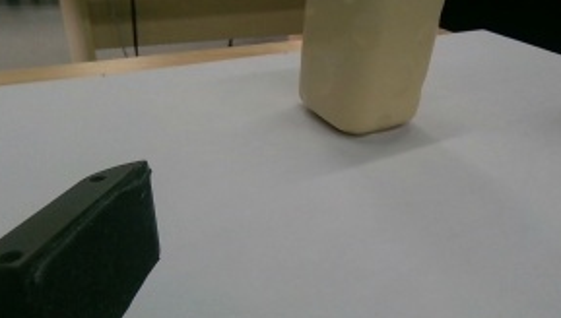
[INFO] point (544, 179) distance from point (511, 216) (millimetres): 66
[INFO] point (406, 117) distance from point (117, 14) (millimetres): 1429
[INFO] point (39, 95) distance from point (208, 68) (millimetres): 154
